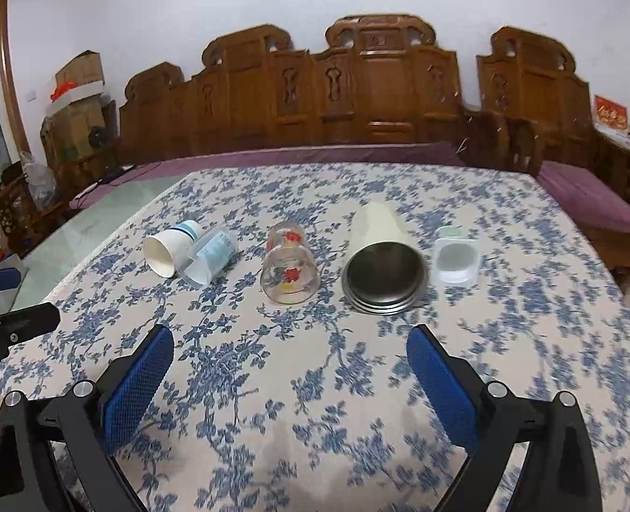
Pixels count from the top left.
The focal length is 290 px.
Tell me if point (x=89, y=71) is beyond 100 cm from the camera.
yes
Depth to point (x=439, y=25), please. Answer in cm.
93.7 cm
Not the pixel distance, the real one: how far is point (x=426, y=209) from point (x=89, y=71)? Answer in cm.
236.1 cm
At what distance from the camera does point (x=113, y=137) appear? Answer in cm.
149.1 cm
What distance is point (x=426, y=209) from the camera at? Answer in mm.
485 mm
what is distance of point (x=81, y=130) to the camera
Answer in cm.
132.6 cm
